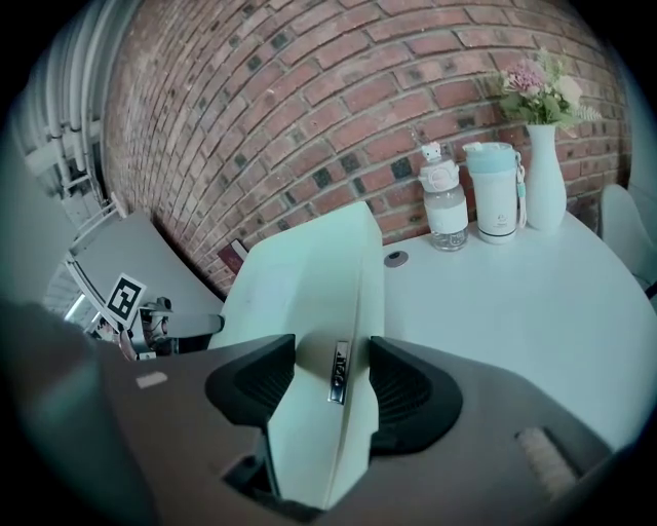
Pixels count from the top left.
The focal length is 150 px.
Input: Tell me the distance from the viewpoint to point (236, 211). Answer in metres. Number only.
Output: 0.481
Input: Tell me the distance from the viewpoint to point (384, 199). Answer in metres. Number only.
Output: 0.349
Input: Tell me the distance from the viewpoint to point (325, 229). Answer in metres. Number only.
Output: 0.136
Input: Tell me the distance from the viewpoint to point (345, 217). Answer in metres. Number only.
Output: 0.136
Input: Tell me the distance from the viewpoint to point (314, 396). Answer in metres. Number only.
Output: 0.075
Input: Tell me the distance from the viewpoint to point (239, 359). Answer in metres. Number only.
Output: 0.053
